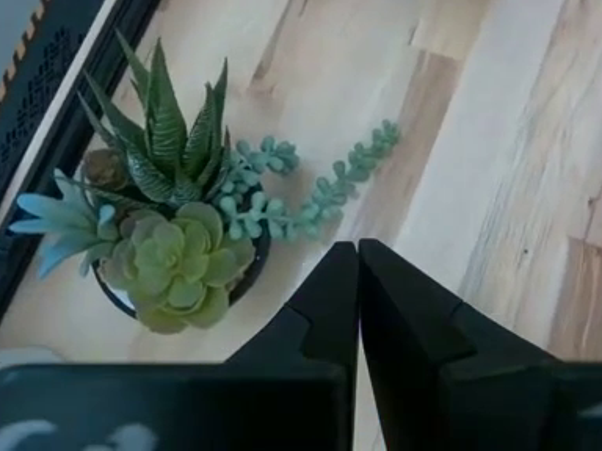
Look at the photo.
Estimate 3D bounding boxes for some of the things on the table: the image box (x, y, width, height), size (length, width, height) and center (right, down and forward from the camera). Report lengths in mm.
1. green succulent plant: [82, 33, 147, 177], [139, 74, 117], [-98, -49, 290] mm

